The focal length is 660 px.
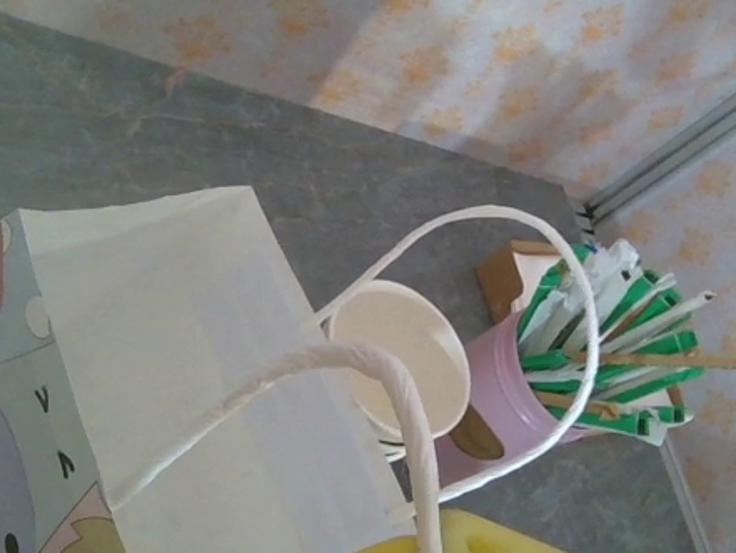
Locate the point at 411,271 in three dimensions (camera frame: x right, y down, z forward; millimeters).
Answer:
(45, -5, 666)

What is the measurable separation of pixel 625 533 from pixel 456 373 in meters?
0.426

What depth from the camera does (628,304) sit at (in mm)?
461

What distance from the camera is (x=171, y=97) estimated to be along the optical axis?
603 mm

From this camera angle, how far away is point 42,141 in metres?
0.511

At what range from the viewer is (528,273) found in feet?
2.290

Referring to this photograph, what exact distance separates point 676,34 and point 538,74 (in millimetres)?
157

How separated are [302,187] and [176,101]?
13.4 centimetres

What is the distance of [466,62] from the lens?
2.260ft

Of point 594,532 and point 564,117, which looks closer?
point 594,532

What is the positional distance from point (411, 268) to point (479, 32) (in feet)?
0.800

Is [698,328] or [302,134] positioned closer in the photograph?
[302,134]

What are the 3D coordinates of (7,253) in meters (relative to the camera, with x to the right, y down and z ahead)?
(-0.087, -0.005, 0.167)

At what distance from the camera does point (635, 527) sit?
66.2 centimetres

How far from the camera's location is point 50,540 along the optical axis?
0.516 feet

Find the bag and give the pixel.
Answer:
[181,386]

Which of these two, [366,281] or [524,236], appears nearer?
[366,281]

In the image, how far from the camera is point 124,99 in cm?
57.3
